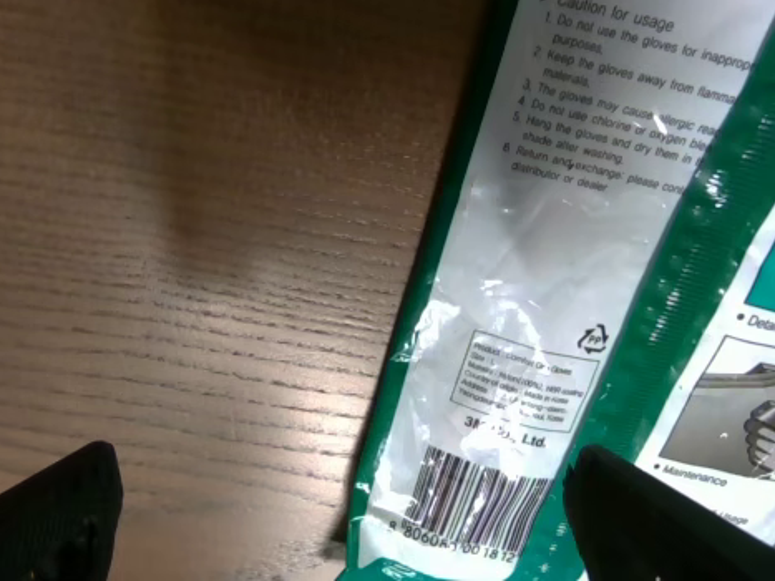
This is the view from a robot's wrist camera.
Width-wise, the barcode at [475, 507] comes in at 4 cm.
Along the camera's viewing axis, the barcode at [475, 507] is 16 cm out.
